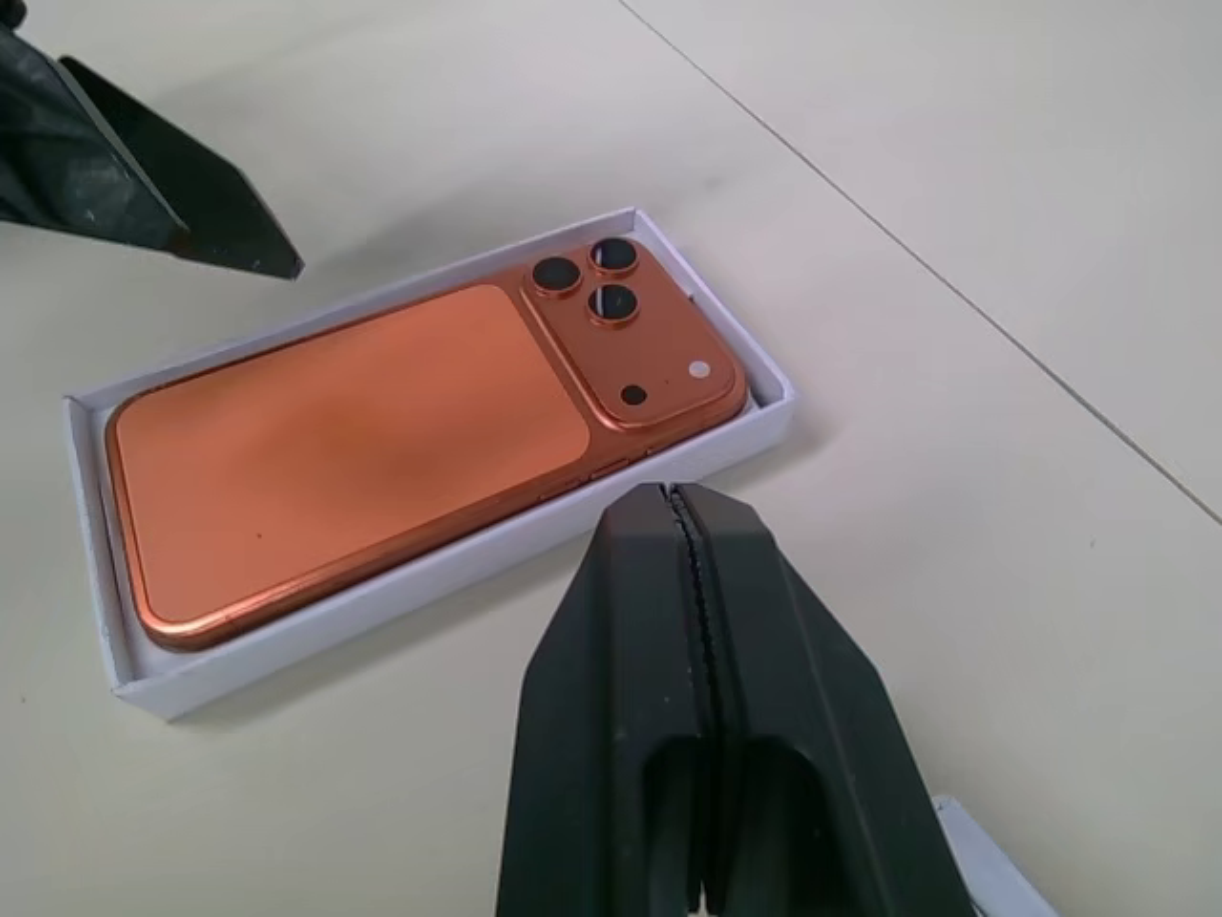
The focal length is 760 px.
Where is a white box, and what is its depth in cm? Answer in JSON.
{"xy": [167, 682], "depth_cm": 15.9}
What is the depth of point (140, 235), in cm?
13.8
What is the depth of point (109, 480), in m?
0.185
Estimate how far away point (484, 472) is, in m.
0.184
